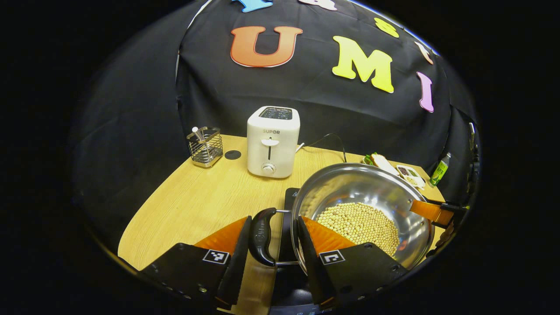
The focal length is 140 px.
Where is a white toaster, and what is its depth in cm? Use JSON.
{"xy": [273, 123], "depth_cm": 27.8}
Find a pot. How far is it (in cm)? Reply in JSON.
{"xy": [347, 182], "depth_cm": 21.7}
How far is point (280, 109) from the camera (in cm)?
40.7
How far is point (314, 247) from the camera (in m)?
0.078
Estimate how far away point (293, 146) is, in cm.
30.5
